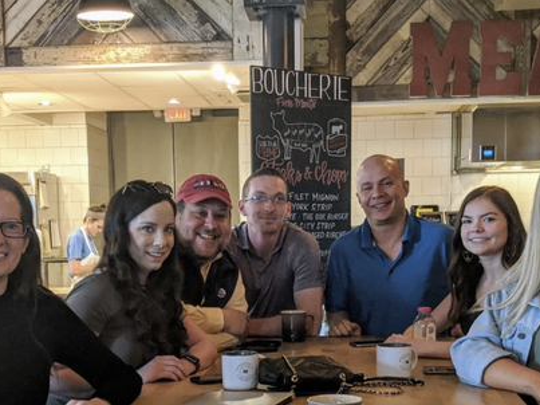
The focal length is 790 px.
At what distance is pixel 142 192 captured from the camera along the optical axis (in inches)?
101

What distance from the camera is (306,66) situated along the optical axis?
6.56 meters

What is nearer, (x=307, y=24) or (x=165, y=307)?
(x=165, y=307)

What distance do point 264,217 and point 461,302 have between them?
956mm

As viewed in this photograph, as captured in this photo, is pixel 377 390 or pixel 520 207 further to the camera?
pixel 520 207

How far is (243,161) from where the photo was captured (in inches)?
319

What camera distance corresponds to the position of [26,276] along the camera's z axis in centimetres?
210

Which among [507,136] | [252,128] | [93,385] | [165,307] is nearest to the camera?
[93,385]

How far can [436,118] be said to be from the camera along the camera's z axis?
25.1ft

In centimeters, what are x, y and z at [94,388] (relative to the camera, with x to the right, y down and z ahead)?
(-49, 52, 218)

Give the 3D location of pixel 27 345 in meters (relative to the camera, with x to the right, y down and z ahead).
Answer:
(-0.64, 0.38, 2.07)

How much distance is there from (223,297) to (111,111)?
22.6ft

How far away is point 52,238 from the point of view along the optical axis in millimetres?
9074

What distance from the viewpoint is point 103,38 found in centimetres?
612

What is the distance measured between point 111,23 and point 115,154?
13.7 feet

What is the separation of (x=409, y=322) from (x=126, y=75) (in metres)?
3.89

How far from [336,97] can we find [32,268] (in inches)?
115

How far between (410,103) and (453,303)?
143 inches

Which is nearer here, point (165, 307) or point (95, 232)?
point (165, 307)

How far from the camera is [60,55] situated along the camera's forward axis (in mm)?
6175

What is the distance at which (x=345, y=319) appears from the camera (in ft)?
11.8

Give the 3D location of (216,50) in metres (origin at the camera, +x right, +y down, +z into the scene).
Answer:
(-0.40, -1.13, 5.99)

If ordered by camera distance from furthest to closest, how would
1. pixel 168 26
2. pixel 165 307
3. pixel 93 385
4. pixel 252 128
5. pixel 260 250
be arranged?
1. pixel 168 26
2. pixel 252 128
3. pixel 260 250
4. pixel 165 307
5. pixel 93 385
